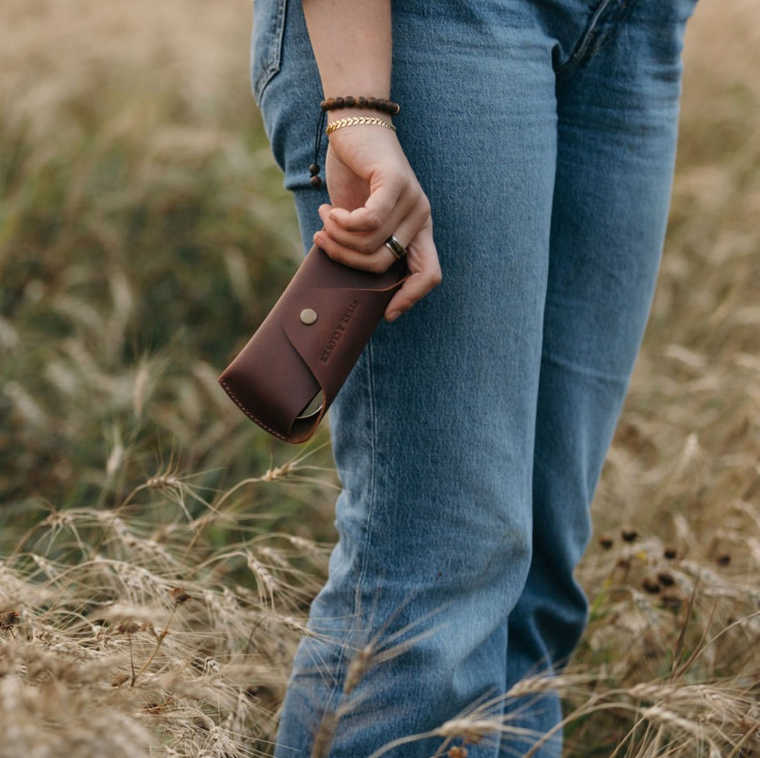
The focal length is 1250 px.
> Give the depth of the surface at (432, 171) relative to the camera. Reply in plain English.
The surface at (432, 171) lies at roughly 0.935m from the camera.
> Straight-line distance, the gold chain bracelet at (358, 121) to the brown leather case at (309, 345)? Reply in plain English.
The gold chain bracelet at (358, 121) and the brown leather case at (309, 345) are 0.166m apart.
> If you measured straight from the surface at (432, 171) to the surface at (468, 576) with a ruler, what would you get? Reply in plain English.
The estimated distance from the surface at (468, 576) to the surface at (432, 171) is 0.318m.
